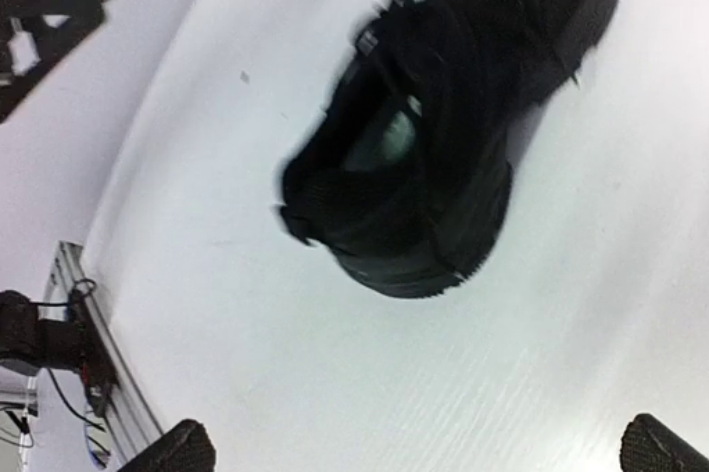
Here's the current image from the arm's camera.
Where's the shoe relative to the claw, left or right?
a. right
b. left
b
Along the approach axis only, how far from the fingertips to the shoe?
a. 5.3 in
b. 3.5 in
c. 8.0 in
d. 12.1 in
a
